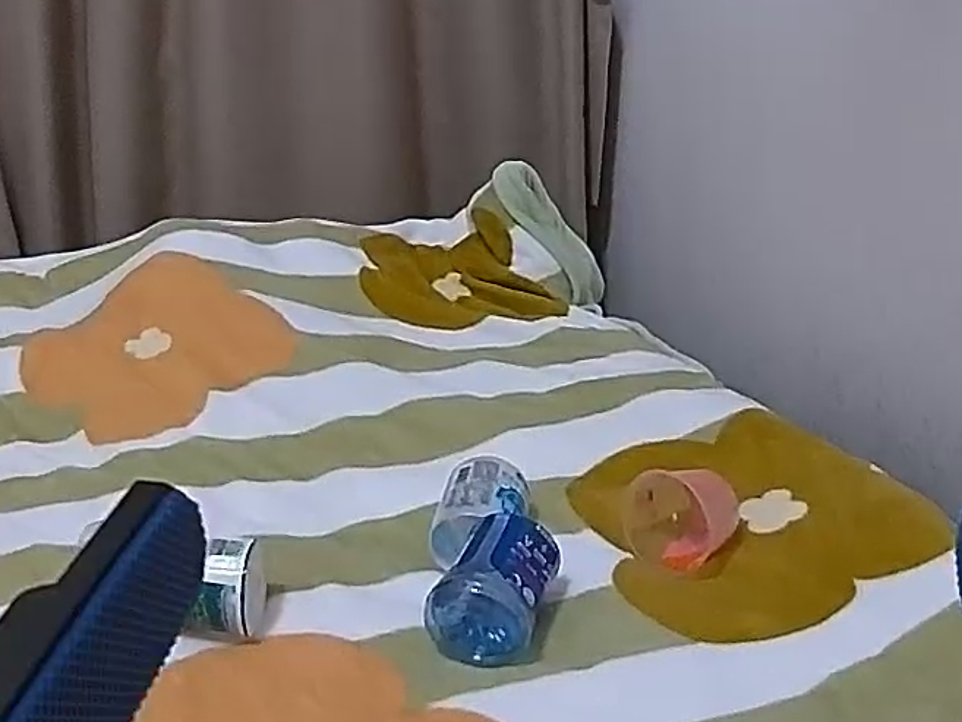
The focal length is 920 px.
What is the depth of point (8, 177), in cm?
106.5
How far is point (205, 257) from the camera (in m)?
0.973
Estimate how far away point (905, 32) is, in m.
0.852
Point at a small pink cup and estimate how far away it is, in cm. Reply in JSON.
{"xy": [683, 517], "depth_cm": 65.5}
